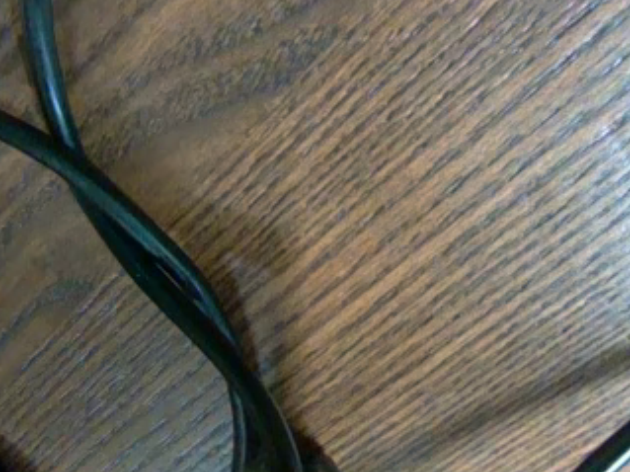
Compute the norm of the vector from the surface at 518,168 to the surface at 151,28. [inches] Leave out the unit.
2

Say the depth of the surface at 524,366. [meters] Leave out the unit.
0.09

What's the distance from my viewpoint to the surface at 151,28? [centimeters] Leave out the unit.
8

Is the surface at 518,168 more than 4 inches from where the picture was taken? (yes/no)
No

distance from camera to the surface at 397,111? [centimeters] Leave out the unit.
8

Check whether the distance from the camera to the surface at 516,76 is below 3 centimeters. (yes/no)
No

